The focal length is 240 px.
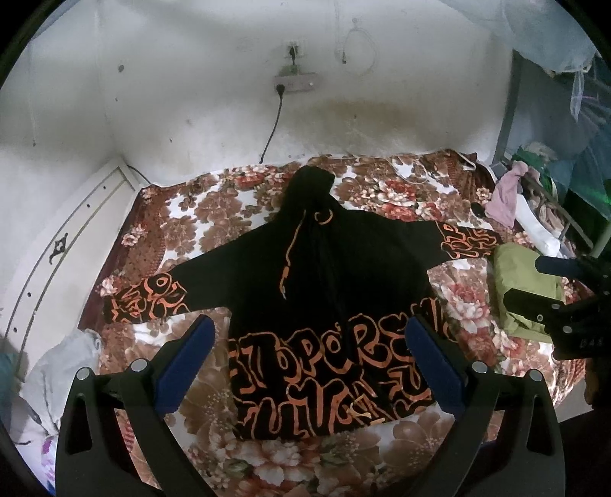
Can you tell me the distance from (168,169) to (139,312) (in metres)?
0.798

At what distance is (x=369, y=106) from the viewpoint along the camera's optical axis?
89.1 centimetres

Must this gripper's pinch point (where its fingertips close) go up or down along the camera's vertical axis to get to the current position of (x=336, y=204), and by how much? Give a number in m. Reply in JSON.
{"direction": "up", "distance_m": 0.209}

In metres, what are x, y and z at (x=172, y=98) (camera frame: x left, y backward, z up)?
(0.626, -0.762, 0.696)

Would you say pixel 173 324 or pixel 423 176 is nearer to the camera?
pixel 173 324

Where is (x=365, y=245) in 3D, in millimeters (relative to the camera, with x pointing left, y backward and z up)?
(-178, -728, 17)

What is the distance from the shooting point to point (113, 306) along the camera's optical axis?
54.2cm

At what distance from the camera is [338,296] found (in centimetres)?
61.0

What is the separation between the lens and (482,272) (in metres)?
0.645

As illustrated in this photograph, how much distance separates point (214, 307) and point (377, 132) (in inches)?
39.65

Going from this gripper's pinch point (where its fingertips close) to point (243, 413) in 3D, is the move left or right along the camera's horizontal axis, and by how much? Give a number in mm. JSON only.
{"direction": "left", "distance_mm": 132}

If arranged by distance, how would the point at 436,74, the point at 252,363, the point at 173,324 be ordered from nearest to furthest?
1. the point at 252,363
2. the point at 173,324
3. the point at 436,74

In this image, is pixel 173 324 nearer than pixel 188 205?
Yes

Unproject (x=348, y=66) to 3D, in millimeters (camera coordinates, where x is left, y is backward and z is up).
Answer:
(-162, -753, 777)

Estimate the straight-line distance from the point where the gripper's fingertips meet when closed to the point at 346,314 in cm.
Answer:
46.1

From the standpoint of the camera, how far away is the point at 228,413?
1.283 ft

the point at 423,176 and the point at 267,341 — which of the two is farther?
the point at 423,176

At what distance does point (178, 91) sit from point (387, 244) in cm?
109.0

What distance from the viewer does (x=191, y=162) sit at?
101.4 centimetres

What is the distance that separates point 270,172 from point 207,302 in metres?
0.668

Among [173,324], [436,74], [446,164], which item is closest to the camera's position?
[173,324]

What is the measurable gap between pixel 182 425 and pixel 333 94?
1234 millimetres

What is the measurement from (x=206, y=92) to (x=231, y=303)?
2.914 ft

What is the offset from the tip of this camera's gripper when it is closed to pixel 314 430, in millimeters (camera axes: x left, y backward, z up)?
(-10, -232, -318)

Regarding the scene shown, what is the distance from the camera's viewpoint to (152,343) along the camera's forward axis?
509mm

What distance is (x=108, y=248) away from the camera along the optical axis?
753mm

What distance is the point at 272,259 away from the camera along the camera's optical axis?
28.02 inches
